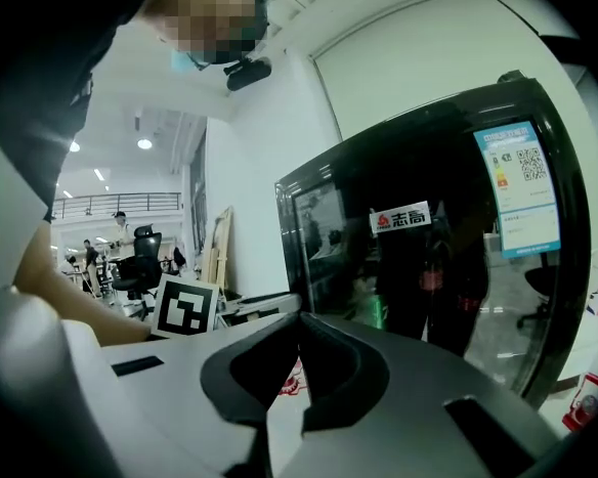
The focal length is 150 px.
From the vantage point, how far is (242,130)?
4.880 ft

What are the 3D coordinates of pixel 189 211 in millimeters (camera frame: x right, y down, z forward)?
(-4267, -1086, 5295)

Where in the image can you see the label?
(517,189)

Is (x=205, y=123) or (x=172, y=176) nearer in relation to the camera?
(x=205, y=123)

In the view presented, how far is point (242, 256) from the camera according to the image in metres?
1.65

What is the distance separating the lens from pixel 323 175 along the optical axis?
0.21m

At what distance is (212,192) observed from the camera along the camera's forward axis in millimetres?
2243

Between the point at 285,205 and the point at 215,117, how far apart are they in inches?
89.58

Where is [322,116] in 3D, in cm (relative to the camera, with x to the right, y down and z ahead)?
(14.5, -79.3, 83.7)

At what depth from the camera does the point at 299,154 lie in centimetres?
96.9

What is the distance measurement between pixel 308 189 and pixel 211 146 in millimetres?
2963

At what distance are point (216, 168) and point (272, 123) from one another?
4.609 feet

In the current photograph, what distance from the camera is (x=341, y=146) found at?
0.585ft

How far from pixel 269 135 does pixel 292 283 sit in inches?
52.87

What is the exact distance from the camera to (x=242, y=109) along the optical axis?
4.853 feet

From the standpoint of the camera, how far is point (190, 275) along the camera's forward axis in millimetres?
2089

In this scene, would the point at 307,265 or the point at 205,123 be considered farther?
the point at 205,123

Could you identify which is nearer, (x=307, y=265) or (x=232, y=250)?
(x=307, y=265)
